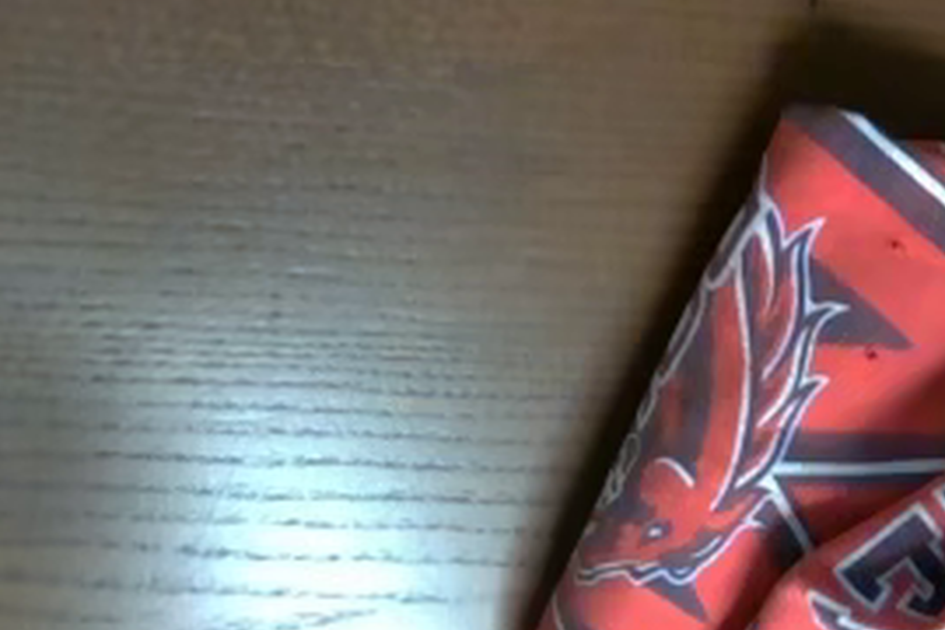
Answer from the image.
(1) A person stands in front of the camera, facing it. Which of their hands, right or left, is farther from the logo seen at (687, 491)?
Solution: right
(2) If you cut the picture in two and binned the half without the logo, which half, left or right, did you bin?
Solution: left
